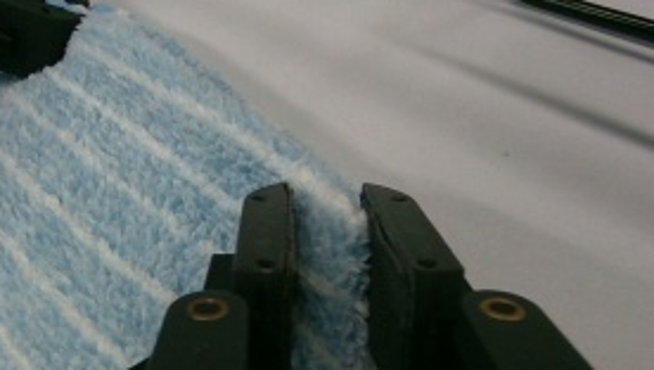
The spot at pixel 496,74 — depth (cm)?
=> about 13.6 cm
For the log: distance between the spot at pixel 446,328 and the spot at pixel 406,202 (cm)?
=> about 2.7 cm
does the spot at pixel 534,323 sit closer to the lens than the spot at pixel 53,309 does
Answer yes or no.
=> yes
